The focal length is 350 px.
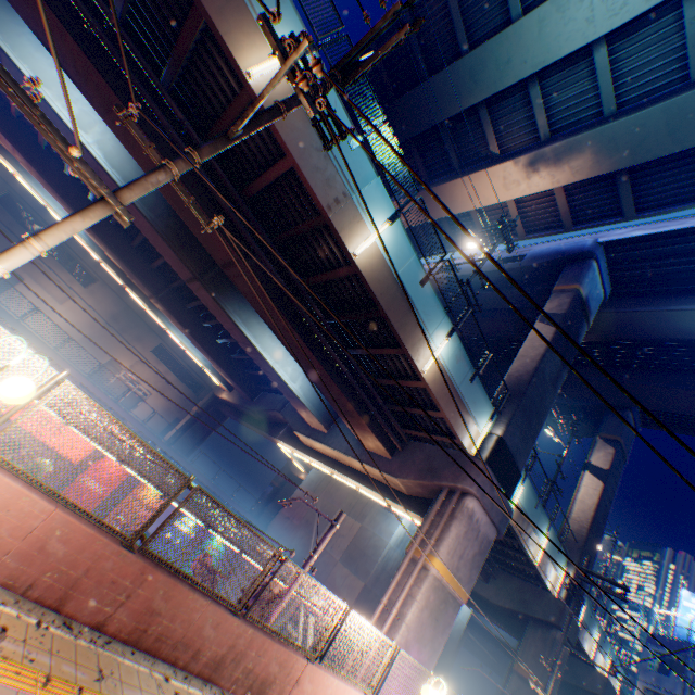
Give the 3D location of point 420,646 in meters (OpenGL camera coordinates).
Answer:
(2.60, -10.61, -12.33)

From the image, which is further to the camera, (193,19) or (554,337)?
(554,337)

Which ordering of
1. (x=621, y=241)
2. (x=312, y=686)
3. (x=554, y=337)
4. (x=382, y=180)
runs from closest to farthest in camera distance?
(x=312, y=686) < (x=554, y=337) < (x=621, y=241) < (x=382, y=180)

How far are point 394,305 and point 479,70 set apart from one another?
1397 cm

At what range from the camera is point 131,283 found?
2877 centimetres

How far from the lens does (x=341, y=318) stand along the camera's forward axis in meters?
13.3

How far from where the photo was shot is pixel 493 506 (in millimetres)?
14789

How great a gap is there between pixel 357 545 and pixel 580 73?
30790mm

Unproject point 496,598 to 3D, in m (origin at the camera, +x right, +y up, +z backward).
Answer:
(9.51, -16.01, -22.12)

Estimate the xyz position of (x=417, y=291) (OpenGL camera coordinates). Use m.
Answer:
(2.51, 2.00, -12.44)

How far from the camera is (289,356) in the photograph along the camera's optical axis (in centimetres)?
1939

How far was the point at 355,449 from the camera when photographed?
1872 cm

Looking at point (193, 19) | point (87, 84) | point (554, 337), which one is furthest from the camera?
point (554, 337)

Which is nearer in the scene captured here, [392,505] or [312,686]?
[312,686]

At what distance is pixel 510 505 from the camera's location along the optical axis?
51.6ft

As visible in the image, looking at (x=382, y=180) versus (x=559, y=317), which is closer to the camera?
(x=559, y=317)

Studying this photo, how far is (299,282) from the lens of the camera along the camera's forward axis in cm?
1300

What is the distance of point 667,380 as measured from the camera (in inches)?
945

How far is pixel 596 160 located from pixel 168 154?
18.5 metres

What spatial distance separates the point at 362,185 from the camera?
10672 mm

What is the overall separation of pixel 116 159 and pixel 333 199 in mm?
10426

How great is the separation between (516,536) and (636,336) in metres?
15.1

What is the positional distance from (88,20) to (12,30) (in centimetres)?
657
